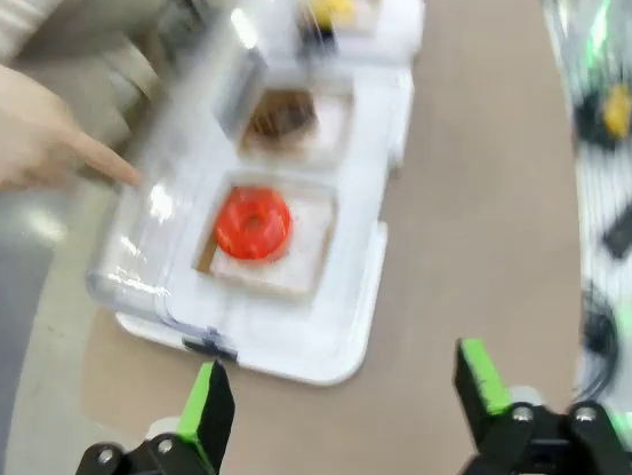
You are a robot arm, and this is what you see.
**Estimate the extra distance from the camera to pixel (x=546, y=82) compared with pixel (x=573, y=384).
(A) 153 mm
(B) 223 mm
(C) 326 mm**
(A)

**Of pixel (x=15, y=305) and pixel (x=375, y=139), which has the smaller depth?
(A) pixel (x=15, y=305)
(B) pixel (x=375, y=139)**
(B)

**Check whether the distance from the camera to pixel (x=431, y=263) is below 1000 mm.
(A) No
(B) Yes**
(B)

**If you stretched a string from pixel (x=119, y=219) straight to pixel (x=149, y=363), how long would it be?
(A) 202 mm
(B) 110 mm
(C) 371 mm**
(A)

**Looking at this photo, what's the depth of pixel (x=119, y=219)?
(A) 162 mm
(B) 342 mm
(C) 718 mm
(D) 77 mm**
(B)

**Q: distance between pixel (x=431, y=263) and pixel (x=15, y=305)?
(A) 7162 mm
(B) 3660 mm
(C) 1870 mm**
(C)

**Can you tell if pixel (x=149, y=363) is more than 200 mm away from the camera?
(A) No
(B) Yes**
(B)

